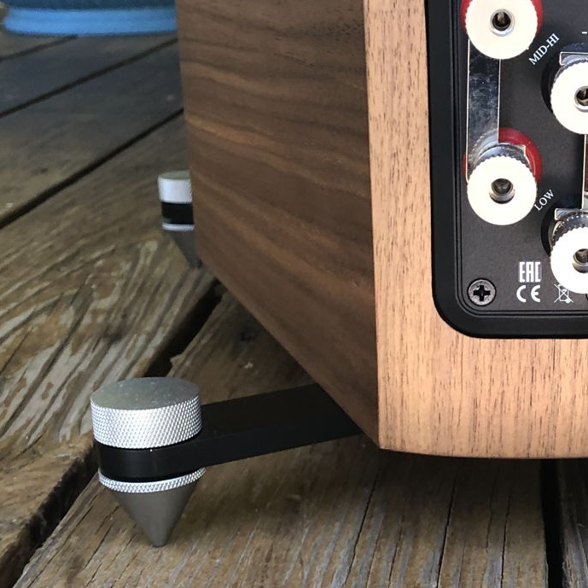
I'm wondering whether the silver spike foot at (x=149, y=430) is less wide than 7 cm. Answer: yes
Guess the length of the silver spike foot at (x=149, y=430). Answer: 5.3 cm
